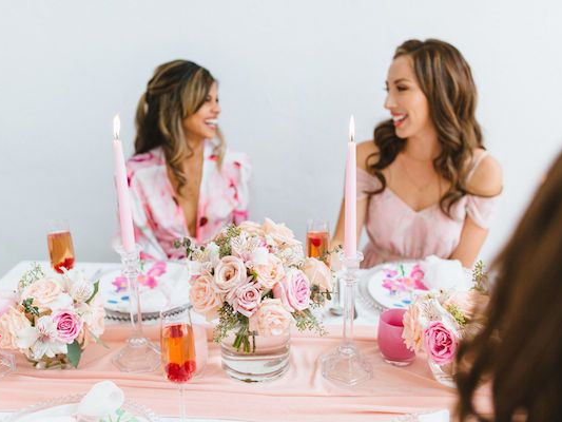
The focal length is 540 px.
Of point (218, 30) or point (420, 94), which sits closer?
point (420, 94)

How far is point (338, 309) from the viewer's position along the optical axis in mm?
1431

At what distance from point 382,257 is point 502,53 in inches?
41.2

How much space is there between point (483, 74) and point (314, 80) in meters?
0.74

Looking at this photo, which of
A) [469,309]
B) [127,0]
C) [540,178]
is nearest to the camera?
[540,178]

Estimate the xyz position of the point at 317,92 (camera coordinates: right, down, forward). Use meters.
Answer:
(0.17, -0.54, 2.46)

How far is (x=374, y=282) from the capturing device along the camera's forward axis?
1558 millimetres

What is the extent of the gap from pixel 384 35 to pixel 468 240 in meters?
0.96

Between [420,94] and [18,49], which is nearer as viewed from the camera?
[420,94]

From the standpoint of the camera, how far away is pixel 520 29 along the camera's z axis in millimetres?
2346

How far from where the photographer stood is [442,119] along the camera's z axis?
78.8 inches

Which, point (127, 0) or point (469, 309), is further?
point (127, 0)

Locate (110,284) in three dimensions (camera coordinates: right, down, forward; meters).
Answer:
(-0.49, 0.21, 1.55)

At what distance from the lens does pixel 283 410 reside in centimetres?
105

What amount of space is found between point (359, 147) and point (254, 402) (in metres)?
1.37

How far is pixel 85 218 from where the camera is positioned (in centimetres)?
268

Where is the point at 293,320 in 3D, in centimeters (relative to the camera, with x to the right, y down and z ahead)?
(2, 21, 106)

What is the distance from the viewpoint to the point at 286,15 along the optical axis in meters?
2.36

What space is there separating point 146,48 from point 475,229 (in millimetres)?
1591

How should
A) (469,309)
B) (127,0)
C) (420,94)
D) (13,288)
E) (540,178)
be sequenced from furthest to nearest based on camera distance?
(127,0) → (420,94) → (13,288) → (469,309) → (540,178)

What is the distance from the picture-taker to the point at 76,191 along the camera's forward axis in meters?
2.63

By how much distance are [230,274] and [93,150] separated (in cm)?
176

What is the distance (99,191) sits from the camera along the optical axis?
8.63 ft
